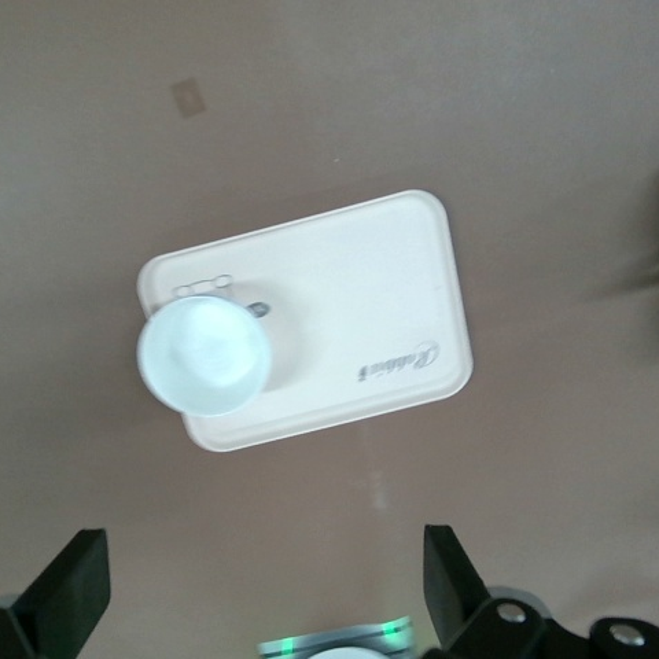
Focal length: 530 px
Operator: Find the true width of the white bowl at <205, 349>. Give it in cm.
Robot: 12.6 cm
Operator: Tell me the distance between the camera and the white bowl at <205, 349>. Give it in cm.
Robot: 53.3 cm
